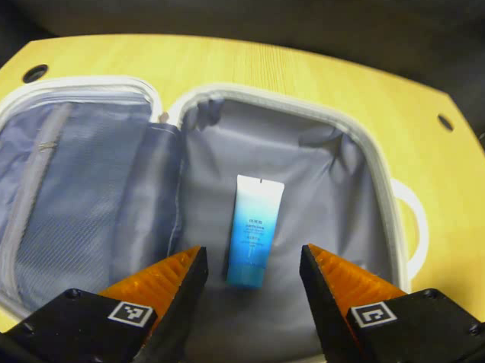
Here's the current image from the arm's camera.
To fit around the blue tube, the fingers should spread 3.6 centimetres.
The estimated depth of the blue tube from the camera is 22.1 centimetres.
